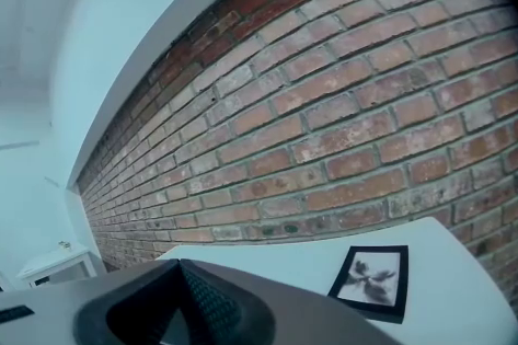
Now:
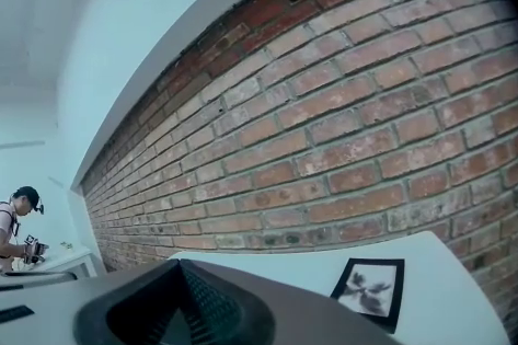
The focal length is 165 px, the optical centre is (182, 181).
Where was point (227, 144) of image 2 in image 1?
[221, 133]
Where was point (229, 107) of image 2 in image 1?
[222, 96]
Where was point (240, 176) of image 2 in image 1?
[235, 166]
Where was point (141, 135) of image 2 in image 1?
[134, 129]
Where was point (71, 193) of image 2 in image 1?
[68, 192]
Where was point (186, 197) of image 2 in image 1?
[181, 190]
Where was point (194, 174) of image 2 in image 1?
[188, 166]
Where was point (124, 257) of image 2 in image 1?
[122, 254]
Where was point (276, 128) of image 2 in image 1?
[270, 115]
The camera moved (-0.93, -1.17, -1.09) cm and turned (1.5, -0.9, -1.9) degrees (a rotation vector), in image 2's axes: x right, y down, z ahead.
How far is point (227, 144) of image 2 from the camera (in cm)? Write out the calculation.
Same point in image 1: (221, 133)
Lens distortion: small
With the camera's turn undone = (221, 133) rotated by (-1.5, 0.9, 1.9) degrees = (225, 139)
Disparity in y = 139 - 144 = -5 px, too small to triangulate
Depth by eye ≈ 46.1 cm
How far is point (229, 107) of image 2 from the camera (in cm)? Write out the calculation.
Same point in image 1: (222, 96)
Lens distortion: too large to triangulate
Depth by eye ≈ 43.7 cm
